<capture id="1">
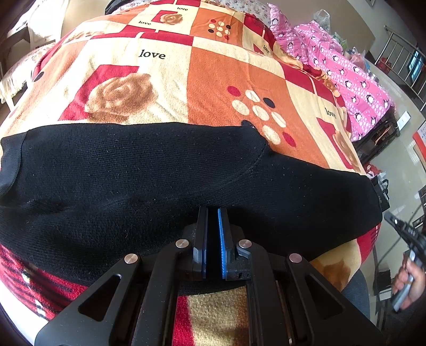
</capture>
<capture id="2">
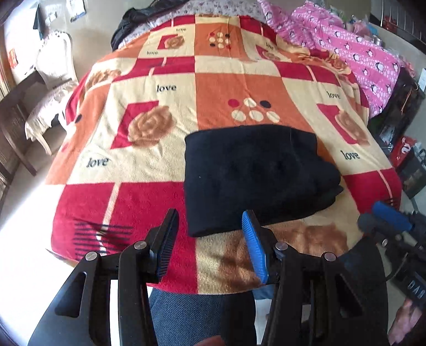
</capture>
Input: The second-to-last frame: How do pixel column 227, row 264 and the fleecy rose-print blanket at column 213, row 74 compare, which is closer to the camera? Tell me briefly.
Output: Pixel column 227, row 264 is closest.
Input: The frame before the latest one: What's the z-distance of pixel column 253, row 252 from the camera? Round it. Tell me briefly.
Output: I'd estimate 0.07m.
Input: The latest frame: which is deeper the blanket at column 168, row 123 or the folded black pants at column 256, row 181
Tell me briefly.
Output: The blanket is the more distant one.
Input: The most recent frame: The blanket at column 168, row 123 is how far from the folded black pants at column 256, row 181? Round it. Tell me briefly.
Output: roughly 0.23m
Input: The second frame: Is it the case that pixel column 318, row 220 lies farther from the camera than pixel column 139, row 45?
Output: No
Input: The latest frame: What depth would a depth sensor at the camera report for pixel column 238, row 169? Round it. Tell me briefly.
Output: It's roughly 0.20m from the lens.
